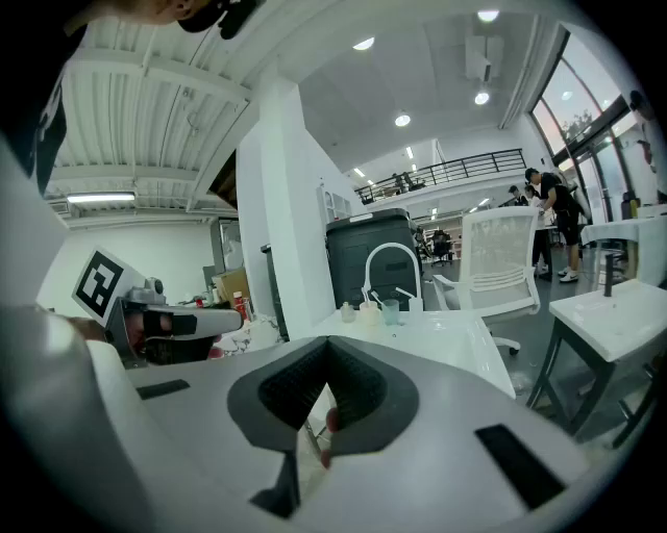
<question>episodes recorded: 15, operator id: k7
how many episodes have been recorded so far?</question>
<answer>15 episodes have been recorded so far.</answer>
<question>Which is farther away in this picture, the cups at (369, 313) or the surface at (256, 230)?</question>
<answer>The surface at (256, 230)</answer>
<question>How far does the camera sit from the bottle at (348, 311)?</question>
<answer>Approx. 0.8 metres</answer>
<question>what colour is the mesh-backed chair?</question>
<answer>white</answer>
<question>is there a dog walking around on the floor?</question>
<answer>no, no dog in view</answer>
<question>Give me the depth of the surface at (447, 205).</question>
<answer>Approx. 4.5 metres</answer>
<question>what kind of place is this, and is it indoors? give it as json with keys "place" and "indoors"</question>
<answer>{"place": "large open workshop or office space", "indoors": true}</answer>
